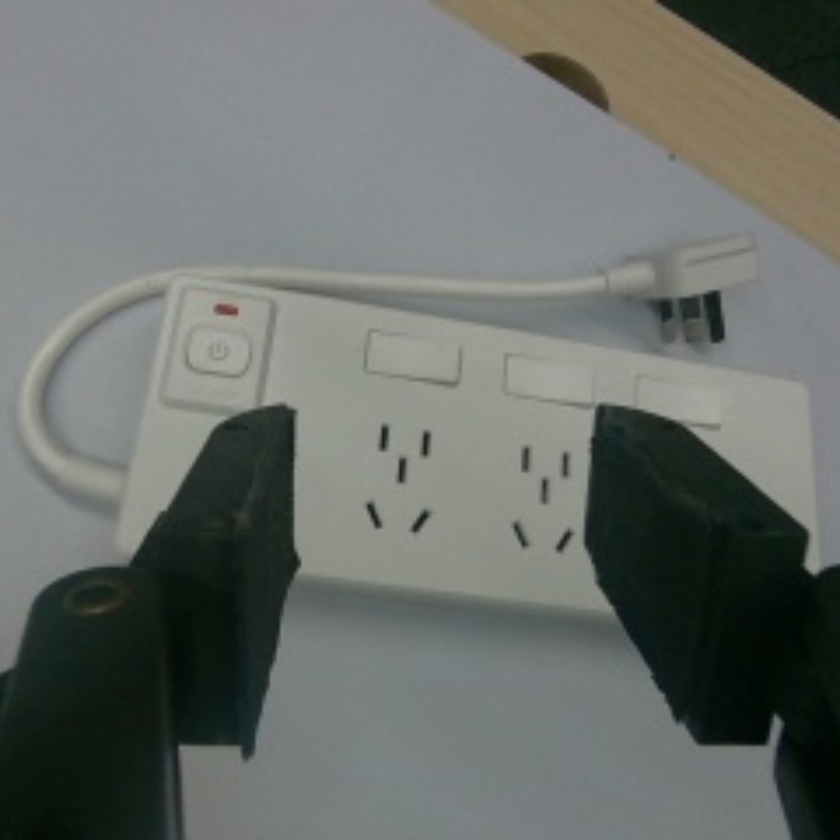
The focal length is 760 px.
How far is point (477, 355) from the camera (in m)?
0.237
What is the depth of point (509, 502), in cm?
22.5
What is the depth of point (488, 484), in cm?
22.6
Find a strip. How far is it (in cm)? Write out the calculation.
Location: (323, 376)
Opposite edges: (456, 596), (497, 329)
Size in the image = sqrt((497 - 456)^2 + (596 - 329)^2) = 270 px
True size ≈ 8.3 cm
Depth = focal length * true size / size in the image = 760 * 8.3 / 270 = 23.4 cm
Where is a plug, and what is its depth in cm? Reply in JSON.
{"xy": [691, 292], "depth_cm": 24.9}
